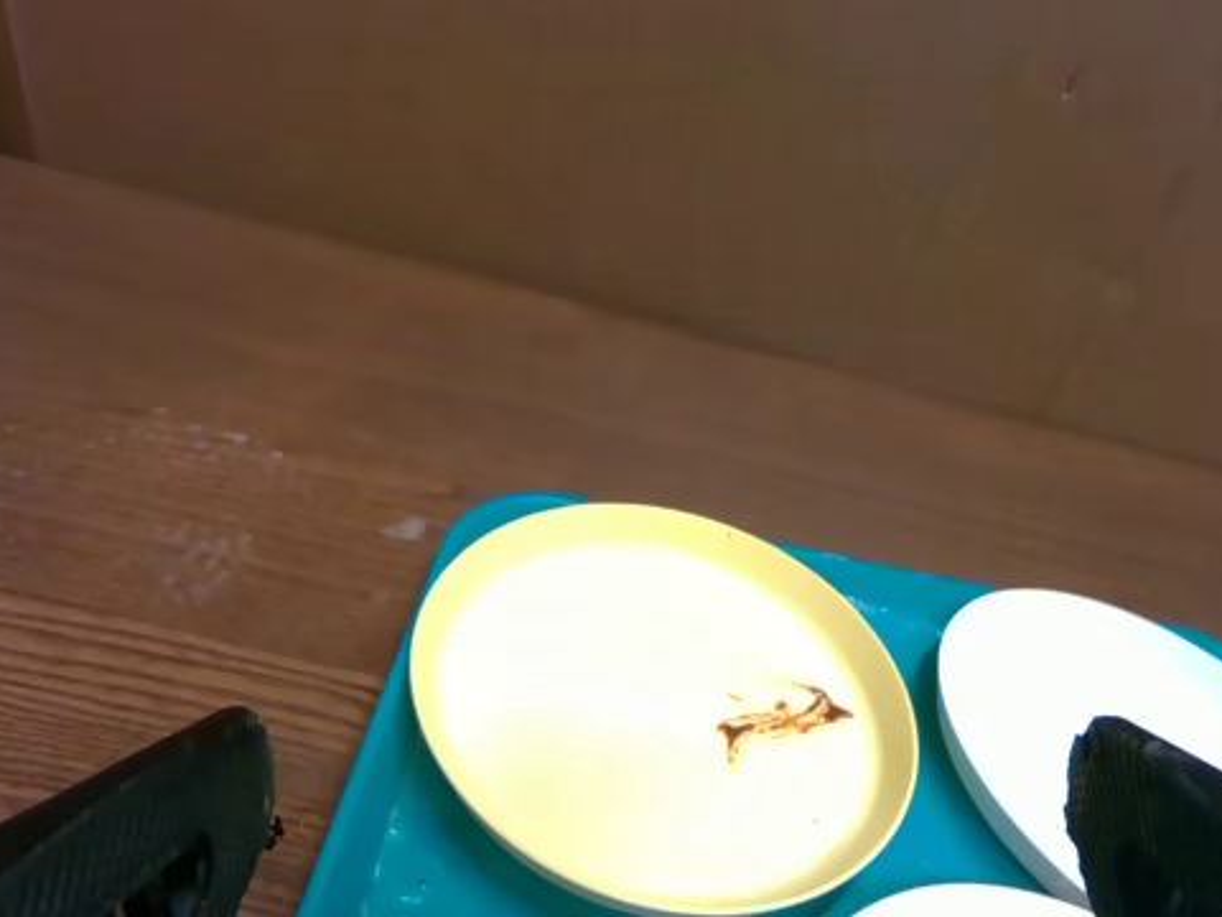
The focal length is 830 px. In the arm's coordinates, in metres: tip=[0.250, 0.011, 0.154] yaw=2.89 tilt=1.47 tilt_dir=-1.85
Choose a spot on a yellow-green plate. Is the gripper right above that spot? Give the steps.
Yellow-green plate: pixel (665, 709)
Spot straight below the gripper: below the picture
Offset right in the picture ≈ 0.040 m
Offset up in the picture ≈ 0.148 m
Picture right, in the arm's axes = (cos(yaw), sin(yaw)) = (cos(2.89), sin(2.89)) = (-0.969, 0.249)
Picture up, in the arm's axes = (-sin(yaw), cos(yaw)) = (-0.249, -0.969)
Move = offset right × picture right + offset up × picture up = 0.040 × (-0.969, 0.249) + 0.148 × (-0.249, -0.969) = (-0.076, -0.133) m
Goal = tip + move = (0.250, 0.011) + (-0.076, -0.133) = (0.174, -0.122) m
Distance to move = √((-0.076)² + (-0.133)²) = 0.153 m
Lined up (within 0.02 m)? 0.153 ≥ 0.02, so no
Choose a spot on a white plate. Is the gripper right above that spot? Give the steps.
White plate: pixel (1052, 663)
Spot straight below the gripper: below the picture
Offset right in the picture ≈ 0.222 m
Offset up in the picture ≈ 0.209 m
Picture right, in the arm's axes = (cos(yaw), sin(yaw)) = (cos(2.89), sin(2.89)) = (-0.969, 0.249)
Picture up, in the arm's axes = (-sin(yaw), cos(yaw)) = (-0.249, -0.969)
Move = offset right × picture right + offset up × picture up = 0.222 × (-0.969, 0.249) + 0.209 × (-0.249, -0.969) = (-0.267, -0.147) m
Goal = tip + move = (0.250, 0.011) + (-0.267, -0.147) = (-0.017, -0.136) m
Distance to move = √((-0.267)² + (-0.147)²) = 0.305 m
Lined up (within 0.02 m)? 0.305 ≥ 0.02, so no
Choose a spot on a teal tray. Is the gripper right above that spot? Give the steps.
Teal tray: pixel (411, 862)
Spot straight below the gripper: below the picture
Offset right in the picture ≈ -0.035 m
Offset up in the picture ≈ 0.079 m
Picture right, in the arm's axes = (cos(yaw), sin(yaw)) = (cos(2.89), sin(2.89)) = (-0.969, 0.249)
Picture up, in the arm's axes = (-sin(yaw), cos(yaw)) = (-0.249, -0.969)
Move = offset right × picture right + offset up × picture up = -0.035 × (-0.969, 0.249) + 0.079 × (-0.249, -0.969) = (0.014, -0.085) m
Goal = tip + move = (0.250, 0.011) + (0.014, -0.085) = (0.264, -0.074) m
Distance to move = √(0.014² + (-0.085)²) = 0.086 m
Lined up (within 0.02 m)? 0.086 ≥ 0.02, so no
